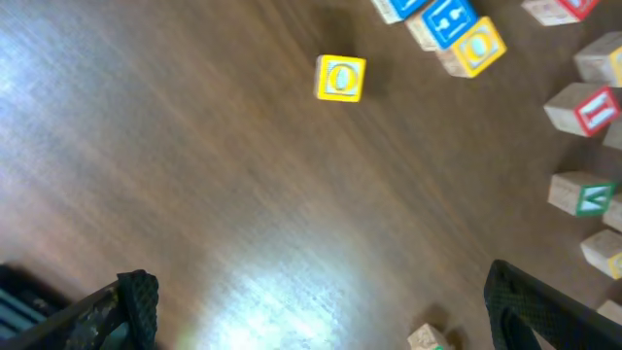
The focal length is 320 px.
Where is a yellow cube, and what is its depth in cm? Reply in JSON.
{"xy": [340, 73], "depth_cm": 21.9}
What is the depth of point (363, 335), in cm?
34.6
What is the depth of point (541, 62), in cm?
26.4
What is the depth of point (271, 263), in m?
0.307
